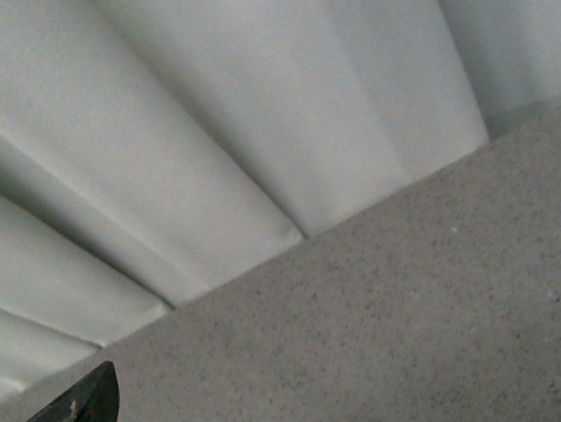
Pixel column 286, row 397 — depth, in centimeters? Approx. 39.7cm
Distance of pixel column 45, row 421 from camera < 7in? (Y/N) Y
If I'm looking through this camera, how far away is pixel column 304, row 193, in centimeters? Approx. 45.9cm
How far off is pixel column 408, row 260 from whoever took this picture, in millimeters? Approx. 410mm
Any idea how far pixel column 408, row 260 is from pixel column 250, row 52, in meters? Approx. 0.185m
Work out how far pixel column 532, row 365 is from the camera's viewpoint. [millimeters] Approx. 326mm
